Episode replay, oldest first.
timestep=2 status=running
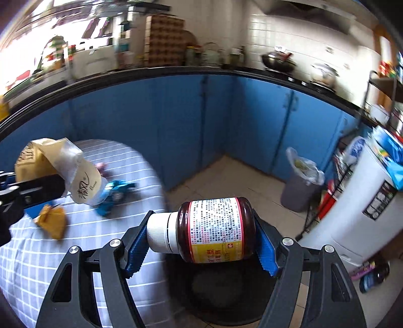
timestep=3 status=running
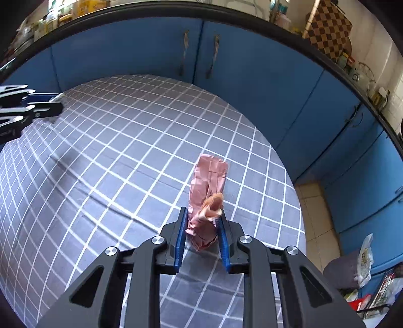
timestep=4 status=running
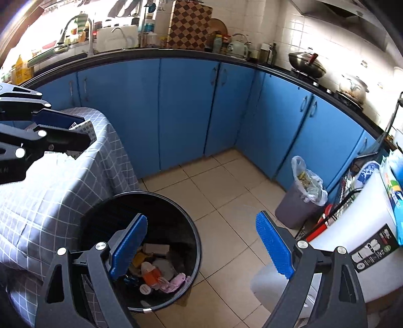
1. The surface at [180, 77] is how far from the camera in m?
About 0.671 m from the camera.
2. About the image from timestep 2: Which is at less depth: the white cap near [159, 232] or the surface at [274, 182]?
The white cap near [159, 232], I think.
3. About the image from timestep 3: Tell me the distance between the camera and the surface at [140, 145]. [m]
The surface at [140, 145] sits about 0.170 m away.
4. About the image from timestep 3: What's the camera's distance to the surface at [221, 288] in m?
Somewhere near 0.102 m.
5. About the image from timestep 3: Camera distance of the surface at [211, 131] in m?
0.201 m from the camera.
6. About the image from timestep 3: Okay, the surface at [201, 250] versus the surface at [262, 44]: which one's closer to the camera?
The surface at [201, 250] sits closer.
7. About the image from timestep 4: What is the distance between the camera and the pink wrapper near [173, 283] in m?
Approximately 0.316 m.
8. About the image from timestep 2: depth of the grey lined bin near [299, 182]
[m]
Depth: 0.825 m.
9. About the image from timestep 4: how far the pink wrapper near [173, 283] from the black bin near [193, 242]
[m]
0.185 m or so.
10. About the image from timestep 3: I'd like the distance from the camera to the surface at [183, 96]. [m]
0.241 m, roughly.
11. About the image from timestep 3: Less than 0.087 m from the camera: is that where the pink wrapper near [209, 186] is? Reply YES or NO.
NO.
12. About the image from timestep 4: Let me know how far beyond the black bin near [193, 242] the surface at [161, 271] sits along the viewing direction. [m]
0.098 m.
